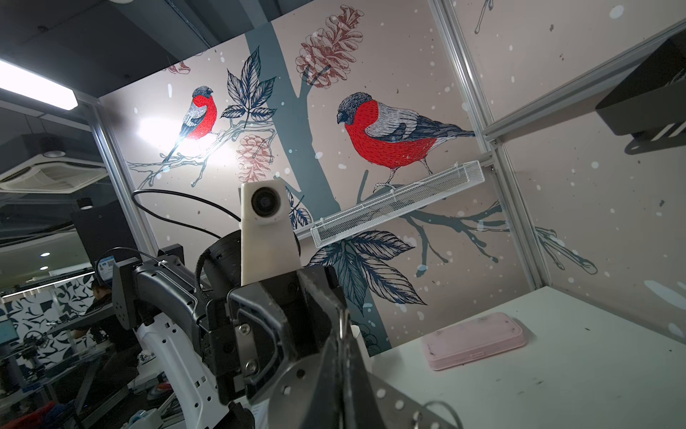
### Range to point (104, 130), in centimetres? A rough figure will do. Number only.
71

### Please report the distance between the lens and point (540, 153). (in centimetres) A rough figure will do. Number only.
56

### Could you estimate how far point (494, 154) is from the camera, in centimetres? A rough figure will do. Number only.
67

### farther from camera: point (565, 185) than point (337, 302)? Answer yes or no.
Yes.

### Q: distance between point (104, 130) and point (617, 331), in centimetres? A rough figure will do. Number only.
131

### Verify: point (430, 289) has smaller depth from the camera than point (617, 331). Answer yes or no.
No.

### What is the distance between point (540, 153) and point (337, 302), measured point to point, in centimetres? A rough figure will do. Number only.
66

